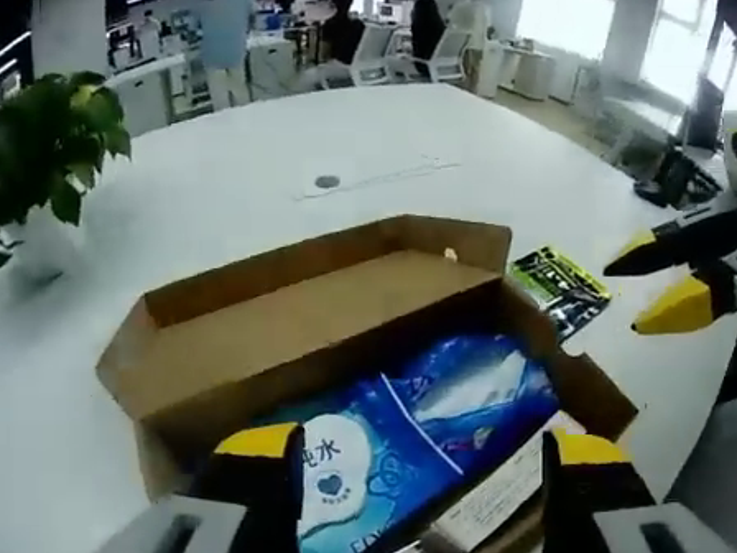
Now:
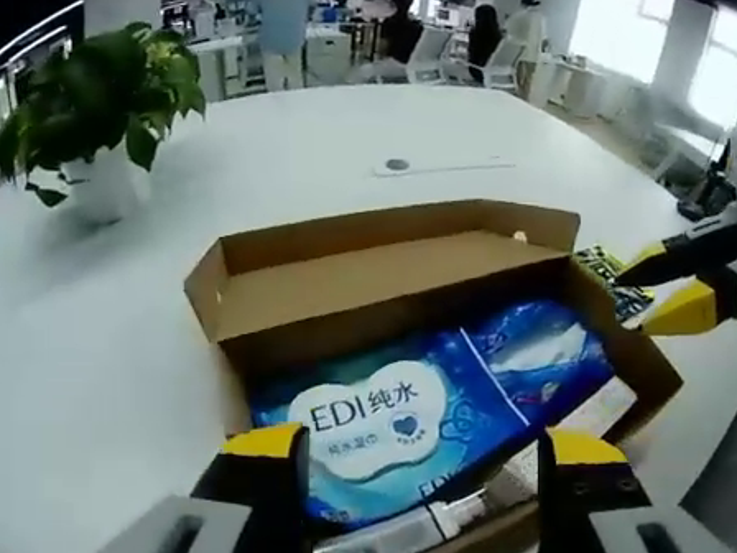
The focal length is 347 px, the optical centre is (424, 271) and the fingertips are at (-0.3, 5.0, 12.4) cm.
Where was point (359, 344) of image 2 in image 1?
[279, 401]
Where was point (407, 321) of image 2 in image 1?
[329, 369]
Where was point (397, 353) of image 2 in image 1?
[317, 407]
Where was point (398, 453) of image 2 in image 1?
[326, 513]
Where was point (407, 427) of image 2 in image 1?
[331, 486]
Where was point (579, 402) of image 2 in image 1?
[518, 443]
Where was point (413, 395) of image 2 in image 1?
[336, 452]
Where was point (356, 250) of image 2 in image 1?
[283, 288]
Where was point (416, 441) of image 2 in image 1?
[342, 500]
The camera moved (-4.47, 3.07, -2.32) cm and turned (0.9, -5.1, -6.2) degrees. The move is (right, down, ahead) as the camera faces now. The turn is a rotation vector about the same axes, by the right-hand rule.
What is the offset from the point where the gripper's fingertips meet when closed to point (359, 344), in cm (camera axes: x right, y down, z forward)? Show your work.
Match in image 1: (279, 401)
Lens distortion: too large to triangulate
Estimated depth ≈ 23.8 cm
Right of the camera ≈ -4.6 cm
Down from the camera ≈ 5.2 cm
Offset = (right, down, depth) - fingertips = (-4.6, 5.2, 23.8) - (-0.3, 5.0, 12.4) = (-4.3, 0.2, 11.4) cm
If I closed now, would that point be between the fingertips? no
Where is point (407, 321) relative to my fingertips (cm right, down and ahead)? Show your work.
Match in image 1: (329, 369)
Lens distortion: too large to triangulate
Estimated depth ≈ 24.5 cm
Right of the camera = (x - centre x) * depth / focal length = (407 - 424) * 24.5 / 347 = -1.2 cm
Down from the camera = (y - centre y) * depth / focal length = (321 - 271) * 24.5 / 347 = 3.5 cm
Offset = (right, down, depth) - fingertips = (-1.2, 3.5, 24.5) - (-0.3, 5.0, 12.4) = (-0.9, -1.5, 12.1) cm
If I closed now, would that point be between the fingertips? no
